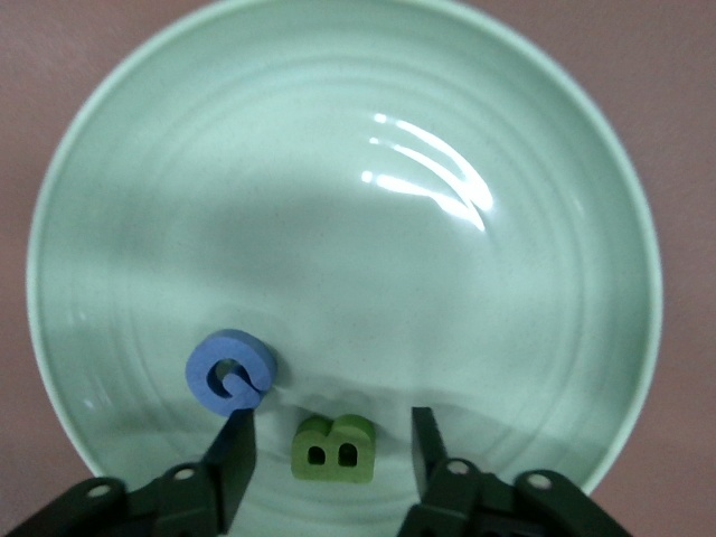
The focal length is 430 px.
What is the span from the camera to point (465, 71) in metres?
0.13

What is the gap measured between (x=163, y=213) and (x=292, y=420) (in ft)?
0.29

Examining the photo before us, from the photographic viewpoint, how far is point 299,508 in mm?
159

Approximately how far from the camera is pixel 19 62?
0.490 feet

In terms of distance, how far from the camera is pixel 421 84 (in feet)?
0.45

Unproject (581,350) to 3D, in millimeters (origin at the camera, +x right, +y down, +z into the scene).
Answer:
(72, 26, 140)

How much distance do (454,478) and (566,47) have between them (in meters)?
0.13

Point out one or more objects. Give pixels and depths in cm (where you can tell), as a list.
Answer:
- blue ring-shaped letter (229, 371)
- green letter (332, 448): 15.3 cm

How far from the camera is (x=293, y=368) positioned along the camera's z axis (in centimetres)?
15.8

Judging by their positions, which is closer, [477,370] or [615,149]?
[615,149]

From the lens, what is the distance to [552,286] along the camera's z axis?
143 mm

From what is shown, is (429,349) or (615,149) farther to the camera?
(429,349)

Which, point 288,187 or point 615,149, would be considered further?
point 288,187

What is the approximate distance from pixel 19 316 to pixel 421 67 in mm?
173

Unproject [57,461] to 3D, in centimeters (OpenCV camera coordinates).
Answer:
(-12.3, 7.8, 17.4)

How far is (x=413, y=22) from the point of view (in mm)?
122

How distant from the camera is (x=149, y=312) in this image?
0.518ft

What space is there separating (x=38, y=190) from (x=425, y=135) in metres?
0.14
